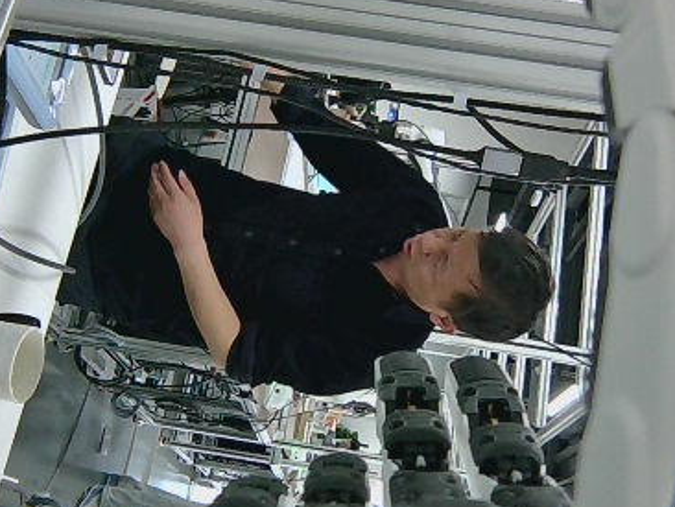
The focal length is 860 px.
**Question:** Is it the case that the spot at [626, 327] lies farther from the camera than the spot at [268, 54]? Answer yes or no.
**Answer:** no

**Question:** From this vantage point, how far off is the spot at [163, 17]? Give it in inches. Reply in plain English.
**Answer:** The spot at [163, 17] lies at roughly 21 in from the camera.

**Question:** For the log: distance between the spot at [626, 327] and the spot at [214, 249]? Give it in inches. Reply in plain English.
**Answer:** Measured point to point, the spot at [626, 327] and the spot at [214, 249] are 52 in apart.

